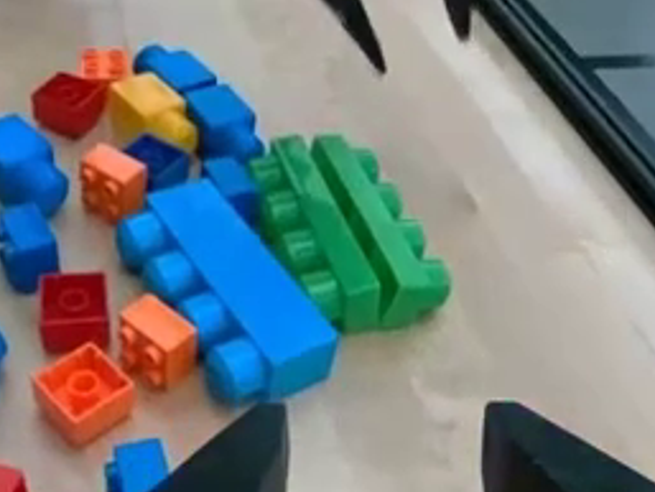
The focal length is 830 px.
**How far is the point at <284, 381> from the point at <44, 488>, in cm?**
11.4 cm

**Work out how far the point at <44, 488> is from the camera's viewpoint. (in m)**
0.338 m

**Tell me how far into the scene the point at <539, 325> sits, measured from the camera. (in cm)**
45.3 cm

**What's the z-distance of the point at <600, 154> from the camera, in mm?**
581 mm

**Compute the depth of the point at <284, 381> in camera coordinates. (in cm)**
37.9 cm

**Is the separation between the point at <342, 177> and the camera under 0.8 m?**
Yes

